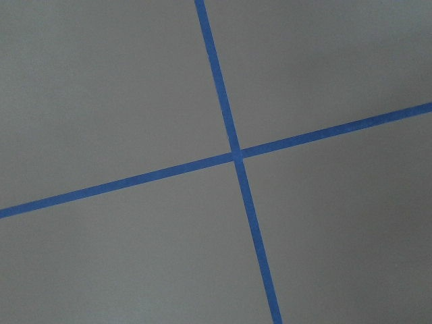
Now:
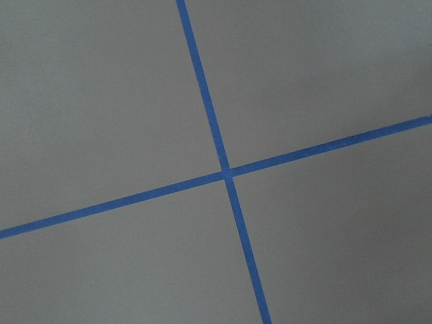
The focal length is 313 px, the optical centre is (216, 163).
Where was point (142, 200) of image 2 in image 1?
[146, 181]
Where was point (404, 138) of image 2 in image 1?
[428, 120]
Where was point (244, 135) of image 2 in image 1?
[256, 114]
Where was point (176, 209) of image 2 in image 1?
[182, 191]
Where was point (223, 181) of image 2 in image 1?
[232, 163]
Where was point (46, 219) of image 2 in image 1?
[45, 199]
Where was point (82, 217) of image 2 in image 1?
[83, 197]
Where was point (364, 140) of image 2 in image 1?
[384, 121]
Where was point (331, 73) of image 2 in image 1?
[352, 48]
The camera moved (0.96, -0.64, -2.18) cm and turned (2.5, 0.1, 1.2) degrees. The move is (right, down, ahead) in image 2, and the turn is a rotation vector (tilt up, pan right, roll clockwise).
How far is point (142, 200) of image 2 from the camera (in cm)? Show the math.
Match in image 1: (146, 181)
Lens distortion: small
Without the rotation = (146, 181) rotated by (-2.5, -0.1, -1.2) degrees = (146, 196)
Parallax in x = 146 - 142 = 4 px, too small to triangulate
Depth by eye ≈ 37.2 cm
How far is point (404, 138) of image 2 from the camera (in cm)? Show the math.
Match in image 1: (428, 120)
Lens distortion: small
Without the rotation = (428, 120) rotated by (-2.5, -0.1, -1.2) degrees = (425, 129)
Parallax in x = 425 - 404 = 21 px
Pixels from centre = 425 - 216 = 209 px
Depth = (focal length * move right - pixels from centre * move ahead) / parallax = (313 * 0.96 - 209 * (-2.18)) / 21 = (300.48 - (-455.62)) / 21 = 756.1 / 21 = 36.0 cm
